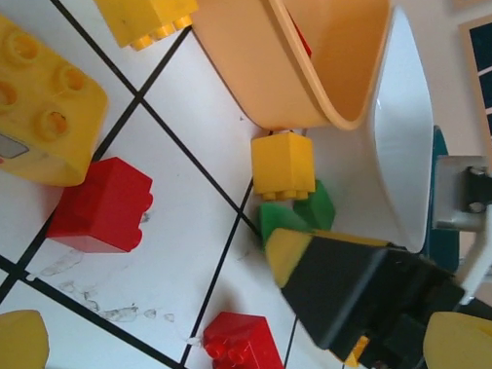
Operator: Suppose the camera were aimed squarely at the yellow lego at x=3, y=100. Which way, left or right, should it pan to center the red lego at x=98, y=212?
Robot: Right
Operator: In image pixels, stepping by dx = x of the yellow lego at x=3, y=100 minus x of the red lego at x=98, y=212 moves you which way, left or right?
Robot: Left
Operator: Rotate this image 180 degrees: would the red lego at x=98, y=212 then appear lower than the yellow lego at x=3, y=100?
Robot: No
